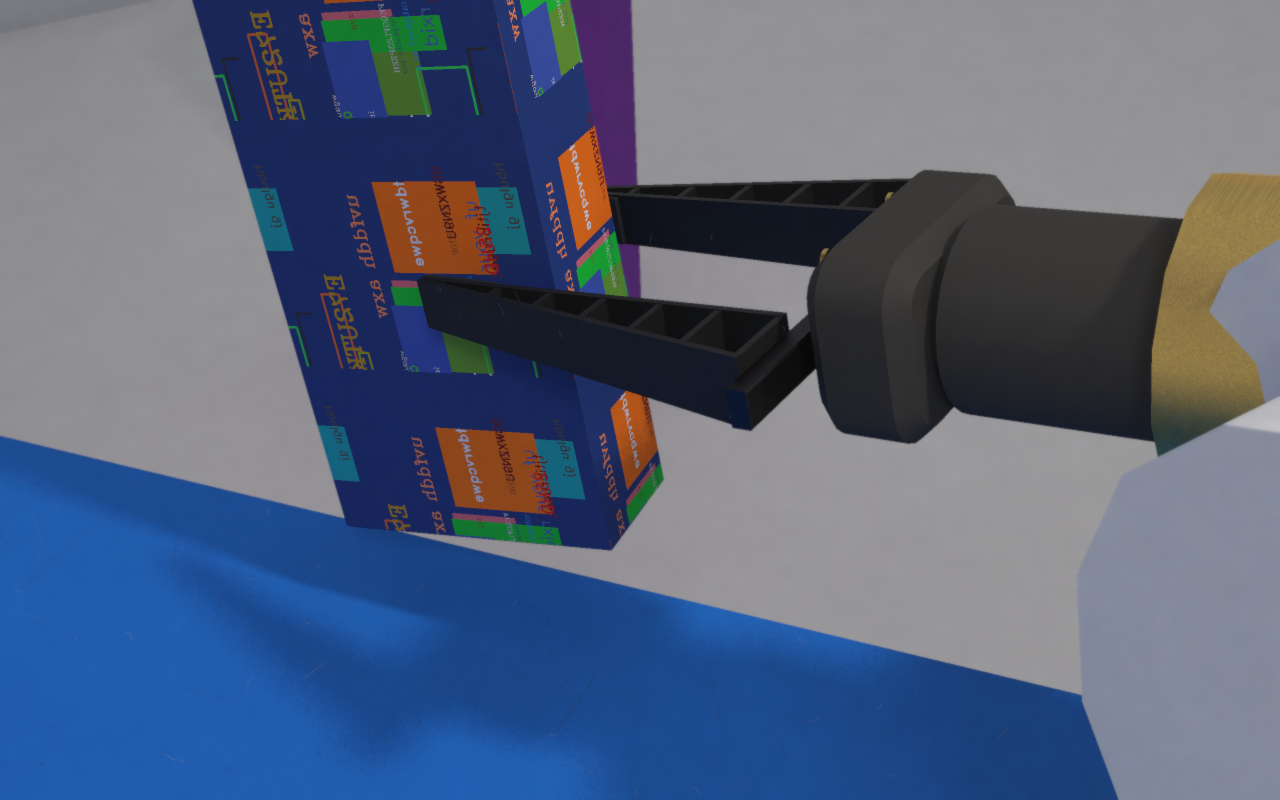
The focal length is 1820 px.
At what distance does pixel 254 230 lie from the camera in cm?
244.1

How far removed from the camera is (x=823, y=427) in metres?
2.056

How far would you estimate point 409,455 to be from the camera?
55.0 centimetres

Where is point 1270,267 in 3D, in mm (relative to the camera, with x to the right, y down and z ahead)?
(122, -26, 352)

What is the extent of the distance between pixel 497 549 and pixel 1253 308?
1.577 meters

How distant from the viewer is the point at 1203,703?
235mm

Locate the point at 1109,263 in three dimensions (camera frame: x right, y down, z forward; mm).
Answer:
(102, -30, 396)

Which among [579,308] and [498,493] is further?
[498,493]

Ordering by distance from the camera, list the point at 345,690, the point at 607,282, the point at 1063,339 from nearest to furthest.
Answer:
the point at 1063,339 → the point at 607,282 → the point at 345,690

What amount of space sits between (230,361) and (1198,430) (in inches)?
75.57

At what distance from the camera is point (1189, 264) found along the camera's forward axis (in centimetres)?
37.4

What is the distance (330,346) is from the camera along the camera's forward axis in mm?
541

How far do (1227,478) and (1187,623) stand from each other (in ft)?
0.081

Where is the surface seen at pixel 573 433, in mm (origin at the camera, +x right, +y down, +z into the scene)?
(-19, 10, 520)

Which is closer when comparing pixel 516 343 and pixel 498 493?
pixel 516 343

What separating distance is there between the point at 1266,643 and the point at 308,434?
1907mm

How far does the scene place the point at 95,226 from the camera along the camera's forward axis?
8.076 feet

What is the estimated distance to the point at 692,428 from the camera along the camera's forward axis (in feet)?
6.764

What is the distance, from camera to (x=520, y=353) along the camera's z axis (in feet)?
1.560

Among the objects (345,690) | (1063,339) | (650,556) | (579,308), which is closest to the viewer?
(1063,339)

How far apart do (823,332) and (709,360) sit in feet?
0.089

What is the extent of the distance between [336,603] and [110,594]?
0.250 ft

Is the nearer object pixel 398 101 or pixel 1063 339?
pixel 1063 339
